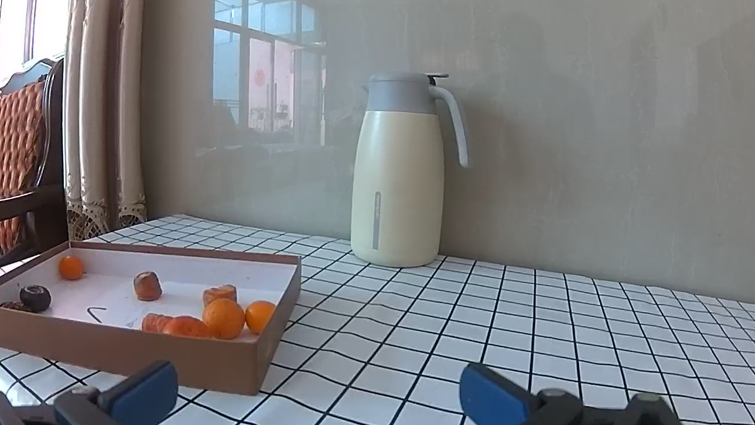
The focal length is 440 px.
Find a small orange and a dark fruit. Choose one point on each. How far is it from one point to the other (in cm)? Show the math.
Small orange: pixel (225, 317), depth ≈ 38.5 cm
Dark fruit: pixel (36, 298), depth ≈ 41.5 cm
Difference across the image ≈ 23.3 cm
Depth difference = 41.5 - 38.5 = 3.0 cm
Straight-line distance = √(difference across the image² + depth difference²) = √(23.3² + 3.0²) = 23.5 cm
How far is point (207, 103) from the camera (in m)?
0.821
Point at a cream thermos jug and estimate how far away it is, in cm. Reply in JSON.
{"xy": [400, 155], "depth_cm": 56.6}
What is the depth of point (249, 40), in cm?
74.5
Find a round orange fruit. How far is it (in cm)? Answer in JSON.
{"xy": [68, 267], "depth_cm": 50.8}
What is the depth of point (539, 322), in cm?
43.9
